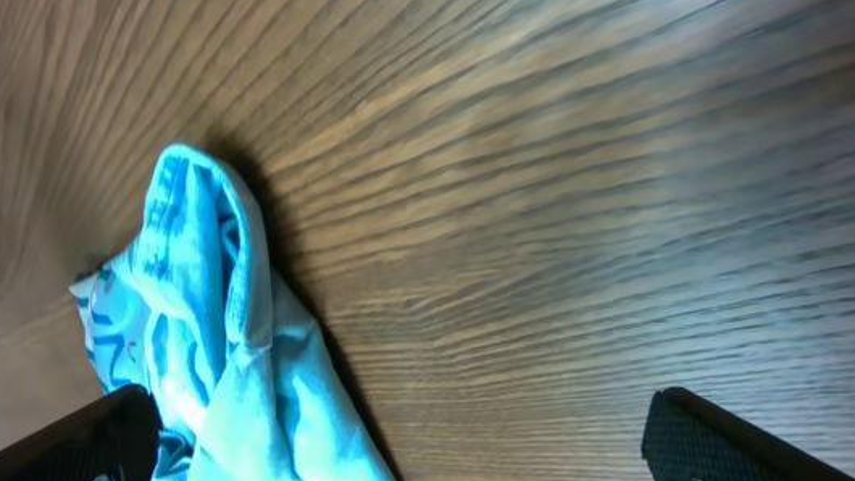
Determine the axial distance between the fingertips and the cloth seen at (200,328). Answer in a sentence.
Looking down the gripper's axis, the fingertips are behind the cloth seen at (200,328) by 10.7 cm.
Determine whether the cloth seen at (200,328) is positioned to the right of the gripper in the frame.
No
